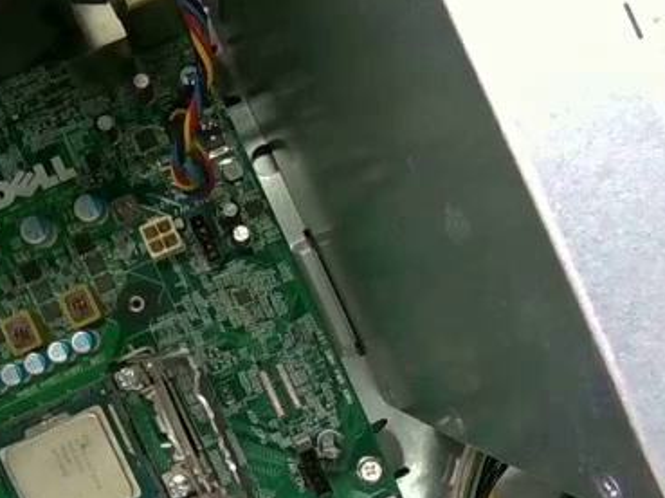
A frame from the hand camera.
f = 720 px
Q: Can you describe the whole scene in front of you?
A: I'm looking into an open computer case with a green circuit board on the left, holding a processor, capacitors, connectors and a twisted bundle of coloured wires. A large, dark grey metal panel runs diagonally beside the board. A pale, bright surface fills the right side of the view.
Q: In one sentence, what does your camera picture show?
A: It shows the inside of an open computer, with a green motherboard beside a grey metal panel.
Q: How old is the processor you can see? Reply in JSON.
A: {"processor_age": null, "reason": "can't tell from the photo"}
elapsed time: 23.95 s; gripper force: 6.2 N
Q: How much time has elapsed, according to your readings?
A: The elapsed time is 23.95 s.
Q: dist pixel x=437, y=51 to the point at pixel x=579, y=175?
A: 0.9 inches.
